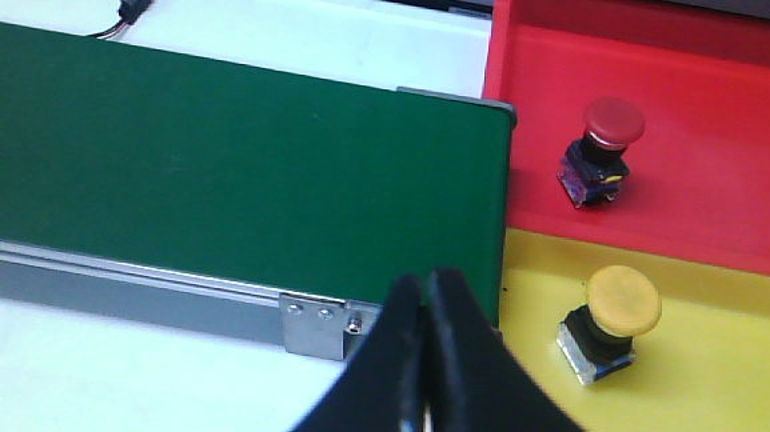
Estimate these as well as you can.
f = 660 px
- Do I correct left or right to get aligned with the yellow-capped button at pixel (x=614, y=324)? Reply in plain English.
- I'm going with right.
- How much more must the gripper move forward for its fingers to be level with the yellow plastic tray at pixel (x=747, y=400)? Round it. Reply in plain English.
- 21 centimeters from the fingertips.
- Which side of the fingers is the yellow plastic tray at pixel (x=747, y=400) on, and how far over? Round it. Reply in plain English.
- 18 centimeters to the right, approximately.
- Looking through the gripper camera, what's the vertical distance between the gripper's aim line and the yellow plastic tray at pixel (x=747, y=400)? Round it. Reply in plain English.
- Should be 20 centimeters down.
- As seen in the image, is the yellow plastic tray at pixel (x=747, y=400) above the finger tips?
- No.
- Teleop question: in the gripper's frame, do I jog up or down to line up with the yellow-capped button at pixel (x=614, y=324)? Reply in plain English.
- You'd move down.
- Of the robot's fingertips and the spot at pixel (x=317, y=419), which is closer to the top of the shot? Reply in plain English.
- The robot's fingertips are nearer the top of the shot than the spot at pixel (x=317, y=419).
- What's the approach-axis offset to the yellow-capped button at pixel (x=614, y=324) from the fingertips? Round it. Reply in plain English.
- Still 18 centimeters.
